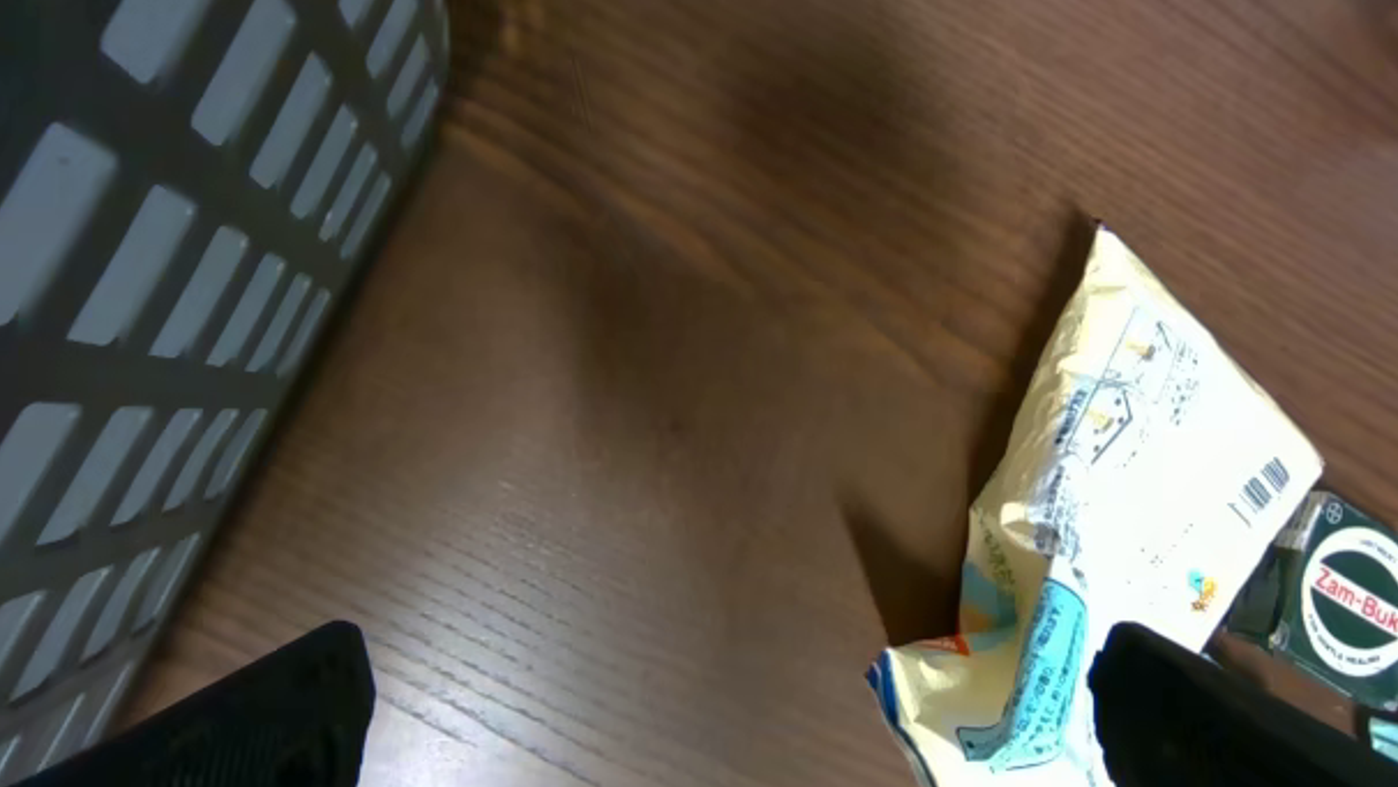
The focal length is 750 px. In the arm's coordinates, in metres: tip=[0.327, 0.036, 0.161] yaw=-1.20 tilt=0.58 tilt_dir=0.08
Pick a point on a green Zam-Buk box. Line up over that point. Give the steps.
Green Zam-Buk box: at (1332, 608)
Spot straight below the gripper: (631, 545)
Offset right in the image: about 0.259 m
Offset up in the image: about -0.022 m
Image right, in the arm's axes = (cos(yaw), sin(yaw)) = (cos(-1.20), sin(-1.20)) = (0.362, -0.932)
Image up, in the arm's axes = (-sin(yaw), cos(yaw)) = (0.932, 0.362)
Move = offset right * image right + offset up * image up = 0.259 * (0.362, -0.932) + (-0.022) * (0.932, 0.362) = (0.073, -0.249) m
Target = tip + move = (0.327, 0.036) + (0.073, -0.249) = (0.400, -0.213) m
Length of the move = sqrt(0.073^2 + (-0.249)^2) = 0.259 m
Lined up already (within 0.02 m)? 0.259 >= 0.02, so no
